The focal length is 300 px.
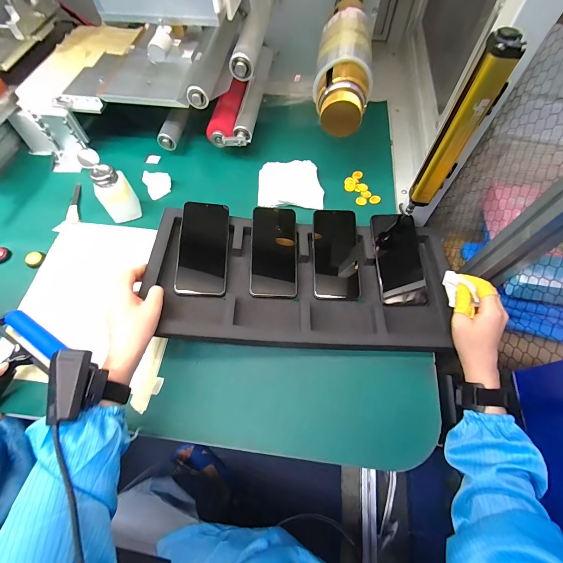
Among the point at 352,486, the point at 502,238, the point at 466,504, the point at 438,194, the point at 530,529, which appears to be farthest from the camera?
the point at 352,486

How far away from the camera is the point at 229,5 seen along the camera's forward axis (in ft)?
1.537

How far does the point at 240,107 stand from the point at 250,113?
0.024m

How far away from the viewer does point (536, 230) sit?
0.349m

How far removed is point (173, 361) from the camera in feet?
1.490

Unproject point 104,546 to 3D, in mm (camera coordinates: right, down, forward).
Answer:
(-166, 249, 280)

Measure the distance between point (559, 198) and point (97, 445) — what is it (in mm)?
541

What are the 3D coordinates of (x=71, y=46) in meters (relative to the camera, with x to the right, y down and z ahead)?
(-0.471, -0.527, 0.672)

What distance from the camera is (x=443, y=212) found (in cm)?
64.3

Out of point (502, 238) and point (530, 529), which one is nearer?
point (530, 529)

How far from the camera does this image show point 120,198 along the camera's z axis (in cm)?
54.4

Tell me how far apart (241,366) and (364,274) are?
0.255m

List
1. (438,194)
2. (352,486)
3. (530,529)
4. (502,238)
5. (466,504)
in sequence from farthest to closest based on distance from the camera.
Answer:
(352,486) > (438,194) > (502,238) > (466,504) > (530,529)

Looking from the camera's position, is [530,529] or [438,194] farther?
[438,194]

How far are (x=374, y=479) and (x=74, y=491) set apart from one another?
0.848m

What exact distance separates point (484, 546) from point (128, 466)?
764mm

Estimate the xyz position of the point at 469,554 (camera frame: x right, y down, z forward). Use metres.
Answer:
(0.190, 0.275, 0.301)

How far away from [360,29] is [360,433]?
674 millimetres

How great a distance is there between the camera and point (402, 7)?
86.8 centimetres

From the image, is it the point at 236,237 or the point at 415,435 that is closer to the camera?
the point at 415,435

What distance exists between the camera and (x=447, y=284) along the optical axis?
45.1cm

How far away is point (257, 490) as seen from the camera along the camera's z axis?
98.1 cm

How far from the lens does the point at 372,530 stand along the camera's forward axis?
2.668 feet
